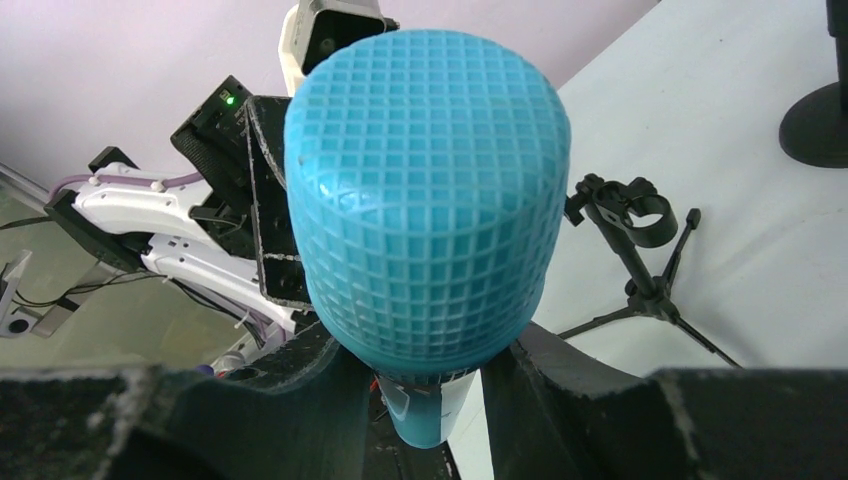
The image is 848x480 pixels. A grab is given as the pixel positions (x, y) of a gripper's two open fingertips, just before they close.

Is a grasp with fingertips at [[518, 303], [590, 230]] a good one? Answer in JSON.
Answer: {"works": false, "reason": "finger_hits_object"}

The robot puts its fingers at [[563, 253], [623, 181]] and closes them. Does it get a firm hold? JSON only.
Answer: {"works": true}

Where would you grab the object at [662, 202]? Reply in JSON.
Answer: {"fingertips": [[593, 252], [656, 179]]}

